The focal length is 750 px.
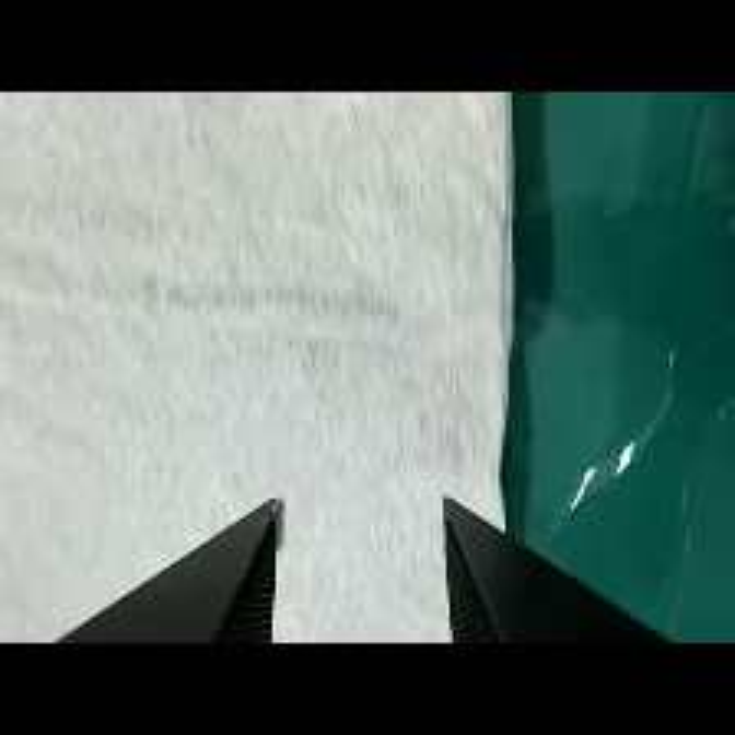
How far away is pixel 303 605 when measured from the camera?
0.34 metres

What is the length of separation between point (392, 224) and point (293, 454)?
0.10m

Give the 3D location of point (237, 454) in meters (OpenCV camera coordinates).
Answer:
(-0.035, 0.020, 0.321)

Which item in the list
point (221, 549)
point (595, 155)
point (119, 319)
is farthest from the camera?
point (119, 319)

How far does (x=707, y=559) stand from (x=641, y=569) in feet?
0.07

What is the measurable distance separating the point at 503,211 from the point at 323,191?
0.06 meters

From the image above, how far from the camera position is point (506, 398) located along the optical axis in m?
0.27

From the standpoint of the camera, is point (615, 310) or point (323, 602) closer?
point (615, 310)

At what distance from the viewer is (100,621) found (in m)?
0.11

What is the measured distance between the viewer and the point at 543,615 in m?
0.11

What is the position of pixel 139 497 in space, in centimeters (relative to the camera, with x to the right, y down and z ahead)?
(-8.5, 4.2, 35.4)

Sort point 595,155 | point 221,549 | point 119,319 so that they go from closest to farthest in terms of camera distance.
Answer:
point 221,549 → point 595,155 → point 119,319

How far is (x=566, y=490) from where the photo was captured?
271 mm

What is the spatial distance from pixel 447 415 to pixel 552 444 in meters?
0.04

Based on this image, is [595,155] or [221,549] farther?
[595,155]

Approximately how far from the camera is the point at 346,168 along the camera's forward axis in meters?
0.26

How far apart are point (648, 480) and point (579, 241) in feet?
0.28

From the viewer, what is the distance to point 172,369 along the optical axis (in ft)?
1.03

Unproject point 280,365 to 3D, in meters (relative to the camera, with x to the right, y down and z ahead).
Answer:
(-0.015, -0.017, 0.297)

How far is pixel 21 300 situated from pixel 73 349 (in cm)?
3.1

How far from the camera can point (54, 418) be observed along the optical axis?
0.35m

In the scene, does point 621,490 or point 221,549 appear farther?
point 621,490

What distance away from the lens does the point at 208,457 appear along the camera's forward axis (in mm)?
328
